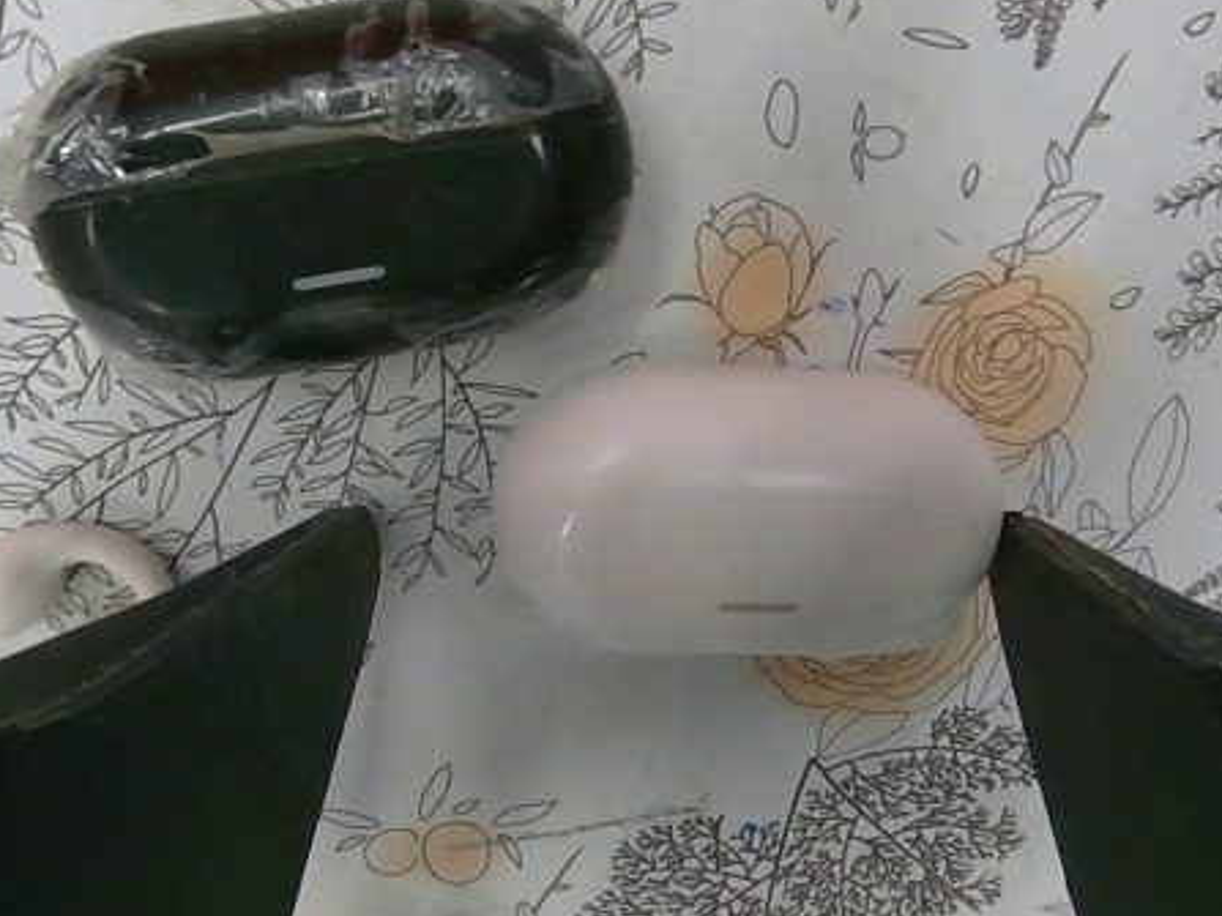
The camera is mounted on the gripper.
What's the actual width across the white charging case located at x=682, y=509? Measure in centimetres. ~4cm
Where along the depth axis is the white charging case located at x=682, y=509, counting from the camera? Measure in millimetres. ~133mm
